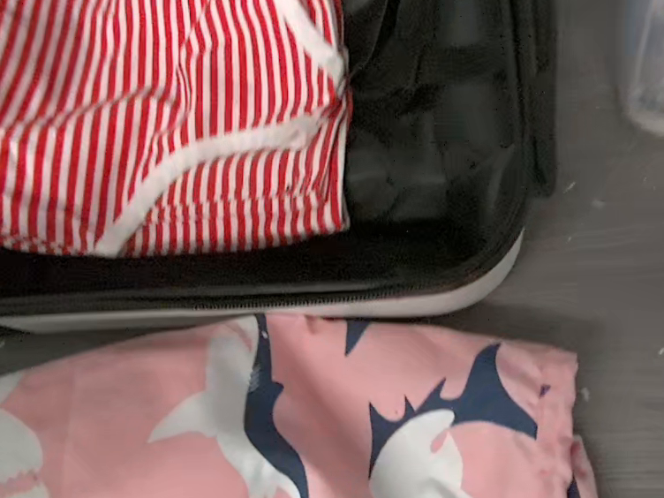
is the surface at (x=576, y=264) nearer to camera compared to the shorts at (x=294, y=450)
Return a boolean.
false
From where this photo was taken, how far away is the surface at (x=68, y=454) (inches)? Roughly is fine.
Roughly 10 in from the viewpoint.
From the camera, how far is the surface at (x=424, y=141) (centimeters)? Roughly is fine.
About 31 cm.
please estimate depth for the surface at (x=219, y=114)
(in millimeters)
Its depth is about 363 mm.
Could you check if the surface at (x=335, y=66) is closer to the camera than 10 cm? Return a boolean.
false
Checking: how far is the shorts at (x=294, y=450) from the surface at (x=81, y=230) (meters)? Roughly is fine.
I get 0.19 m.
